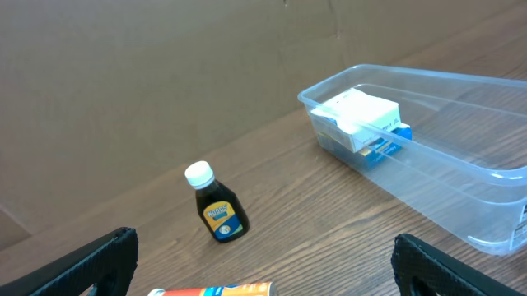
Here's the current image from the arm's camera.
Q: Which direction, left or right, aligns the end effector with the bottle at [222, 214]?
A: Left, no doubt.
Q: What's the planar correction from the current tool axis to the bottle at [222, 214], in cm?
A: Go 5.1 cm left and 14.3 cm down.
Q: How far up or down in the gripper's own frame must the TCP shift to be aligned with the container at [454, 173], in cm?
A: You'd move 3.6 cm down.
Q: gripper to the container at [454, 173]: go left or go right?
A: Right!
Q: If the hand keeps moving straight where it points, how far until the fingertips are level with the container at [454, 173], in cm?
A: The container at [454, 173] is 10.7 cm ahead.
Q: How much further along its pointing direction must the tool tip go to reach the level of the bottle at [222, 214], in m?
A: About 0.187 m, forward only.
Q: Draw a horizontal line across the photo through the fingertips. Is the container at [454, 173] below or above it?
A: In the photo, the container at [454, 173] is above the fingertips.
